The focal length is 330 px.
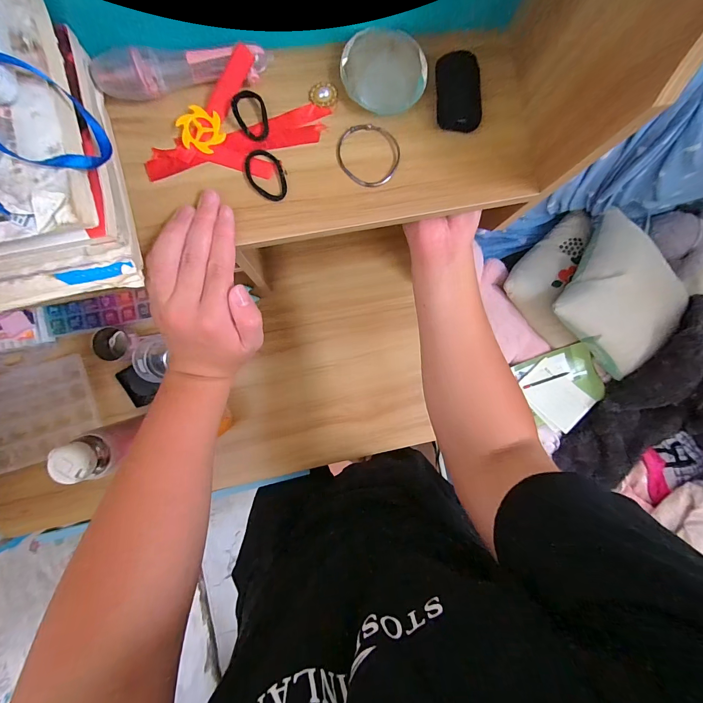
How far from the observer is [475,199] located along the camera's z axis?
32.5 centimetres

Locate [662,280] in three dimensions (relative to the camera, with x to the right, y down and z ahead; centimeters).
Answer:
(77.8, -17.7, 83.7)

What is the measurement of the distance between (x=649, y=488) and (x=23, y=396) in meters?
1.53

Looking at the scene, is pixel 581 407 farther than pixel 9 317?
Yes

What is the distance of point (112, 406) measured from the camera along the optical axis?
619 mm

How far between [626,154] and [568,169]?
511 millimetres

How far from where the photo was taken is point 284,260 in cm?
66.4

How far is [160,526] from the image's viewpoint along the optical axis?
272mm

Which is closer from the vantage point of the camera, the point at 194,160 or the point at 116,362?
the point at 194,160

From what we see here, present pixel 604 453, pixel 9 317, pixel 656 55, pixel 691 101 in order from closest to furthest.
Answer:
pixel 656 55
pixel 691 101
pixel 9 317
pixel 604 453

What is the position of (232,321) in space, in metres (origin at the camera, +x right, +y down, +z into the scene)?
(-0.108, -0.027, 0.303)

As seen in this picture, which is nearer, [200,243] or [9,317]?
[200,243]

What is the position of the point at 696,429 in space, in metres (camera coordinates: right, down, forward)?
(0.942, 0.214, 0.913)

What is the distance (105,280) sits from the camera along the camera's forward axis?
282mm

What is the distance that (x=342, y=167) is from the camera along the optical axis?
0.31 m

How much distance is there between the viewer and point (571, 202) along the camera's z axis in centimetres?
82.8

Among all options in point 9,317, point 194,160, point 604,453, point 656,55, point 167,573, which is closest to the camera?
point 656,55

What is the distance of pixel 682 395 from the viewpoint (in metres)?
0.90

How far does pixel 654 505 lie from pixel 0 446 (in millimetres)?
1569

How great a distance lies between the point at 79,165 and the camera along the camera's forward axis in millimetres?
231

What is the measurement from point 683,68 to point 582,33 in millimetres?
91

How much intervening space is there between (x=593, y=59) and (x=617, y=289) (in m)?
0.75

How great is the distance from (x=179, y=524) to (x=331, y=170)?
34.0 centimetres
